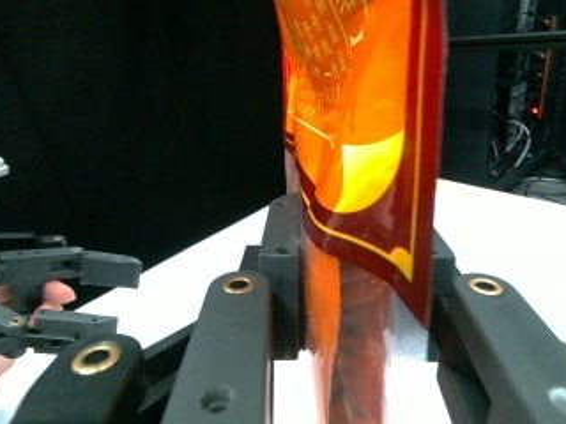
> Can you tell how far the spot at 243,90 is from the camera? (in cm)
117.8
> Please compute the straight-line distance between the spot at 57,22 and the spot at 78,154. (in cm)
28.3
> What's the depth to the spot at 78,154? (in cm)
92.7
